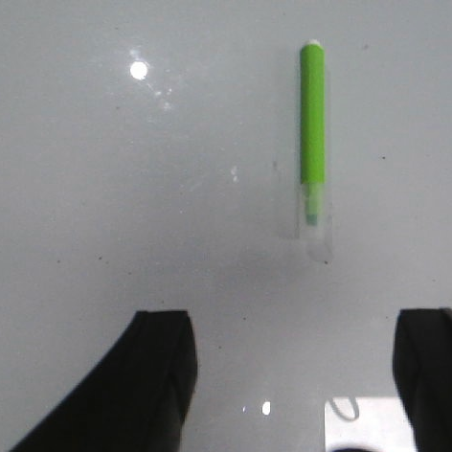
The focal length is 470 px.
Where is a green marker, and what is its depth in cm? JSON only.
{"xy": [312, 53], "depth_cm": 31.8}
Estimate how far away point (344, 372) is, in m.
0.282
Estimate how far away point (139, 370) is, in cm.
8.9
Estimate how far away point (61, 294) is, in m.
0.292
